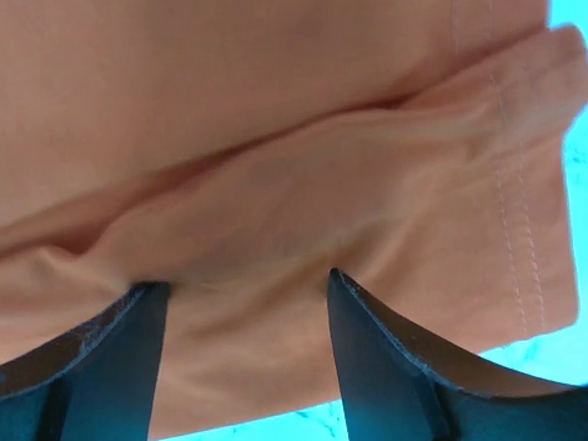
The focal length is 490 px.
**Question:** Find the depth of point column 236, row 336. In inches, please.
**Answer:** 6.2 in

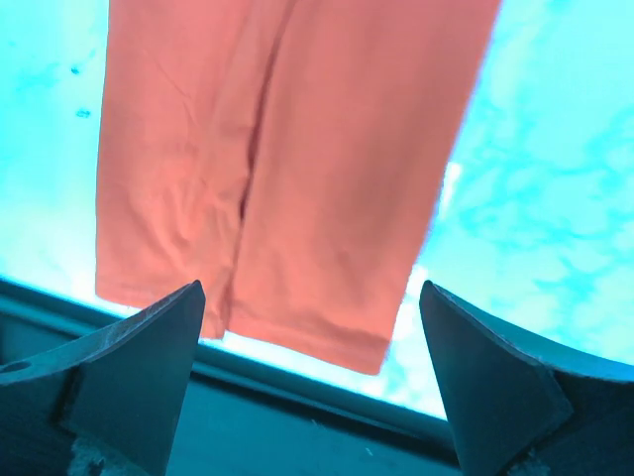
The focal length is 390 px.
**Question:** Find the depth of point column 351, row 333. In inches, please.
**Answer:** 10.0 in

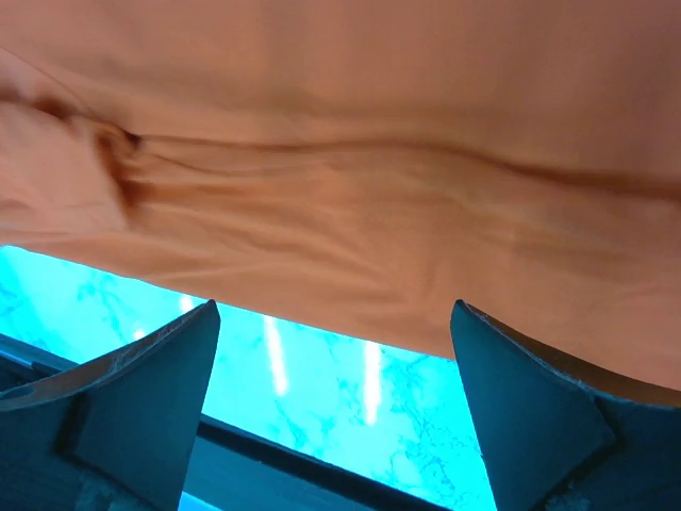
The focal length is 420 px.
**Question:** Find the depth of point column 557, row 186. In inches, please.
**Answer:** 6.2 in

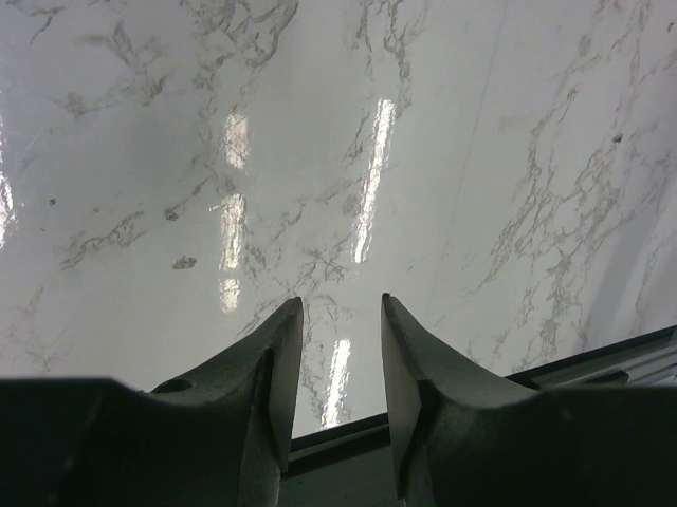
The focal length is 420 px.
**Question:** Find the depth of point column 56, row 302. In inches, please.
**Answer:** 7.1 in

